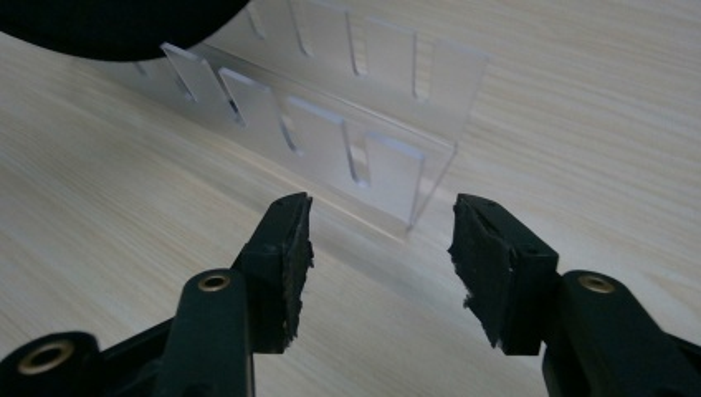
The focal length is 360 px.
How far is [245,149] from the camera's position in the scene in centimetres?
23.1

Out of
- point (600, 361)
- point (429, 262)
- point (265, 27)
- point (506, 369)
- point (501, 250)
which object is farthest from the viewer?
point (265, 27)

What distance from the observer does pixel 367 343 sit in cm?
17.1

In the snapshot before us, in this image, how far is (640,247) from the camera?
0.19 meters

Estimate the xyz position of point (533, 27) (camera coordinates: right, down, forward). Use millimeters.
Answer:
(142, -133, 277)

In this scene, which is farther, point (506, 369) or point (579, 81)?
point (579, 81)

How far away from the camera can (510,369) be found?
0.533 ft

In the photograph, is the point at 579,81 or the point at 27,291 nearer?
the point at 27,291

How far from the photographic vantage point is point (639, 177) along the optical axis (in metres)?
0.21

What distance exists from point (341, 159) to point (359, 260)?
0.180 feet

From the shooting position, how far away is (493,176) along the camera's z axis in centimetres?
21.3

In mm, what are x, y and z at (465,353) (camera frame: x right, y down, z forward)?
(54, 72, 167)

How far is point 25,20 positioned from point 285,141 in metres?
0.12

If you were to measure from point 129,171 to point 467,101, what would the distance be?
0.21 metres

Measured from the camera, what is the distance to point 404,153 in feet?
0.46

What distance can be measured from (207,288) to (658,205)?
23.9 cm

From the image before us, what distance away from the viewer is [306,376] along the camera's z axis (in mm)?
165

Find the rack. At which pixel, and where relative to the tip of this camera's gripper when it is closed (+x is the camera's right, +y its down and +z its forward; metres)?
(364, 106), offset (0.001, -0.067, 0.126)
